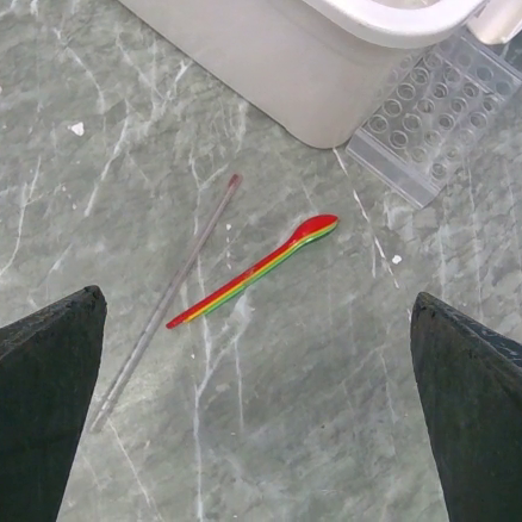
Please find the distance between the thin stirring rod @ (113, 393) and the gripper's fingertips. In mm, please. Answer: About 231 millimeters
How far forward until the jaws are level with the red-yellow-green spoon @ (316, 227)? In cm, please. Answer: About 16.6 centimeters
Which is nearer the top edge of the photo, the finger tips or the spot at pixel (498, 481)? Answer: The finger tips
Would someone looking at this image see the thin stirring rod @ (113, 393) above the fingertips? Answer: No
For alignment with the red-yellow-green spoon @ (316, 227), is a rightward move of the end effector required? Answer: Yes
